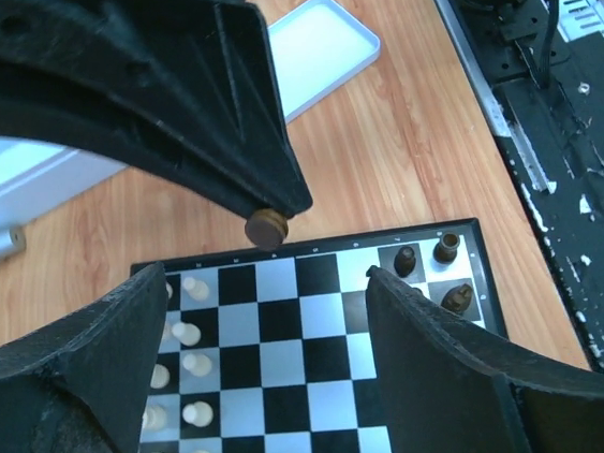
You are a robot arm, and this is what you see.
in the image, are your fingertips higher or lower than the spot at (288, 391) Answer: In the image, the fingertips appear higher than the spot at (288, 391).
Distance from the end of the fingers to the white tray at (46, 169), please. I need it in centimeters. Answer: About 33.2 centimeters straight-line.
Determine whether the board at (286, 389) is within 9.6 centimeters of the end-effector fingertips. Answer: No.
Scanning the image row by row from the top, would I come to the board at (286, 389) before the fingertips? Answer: No.
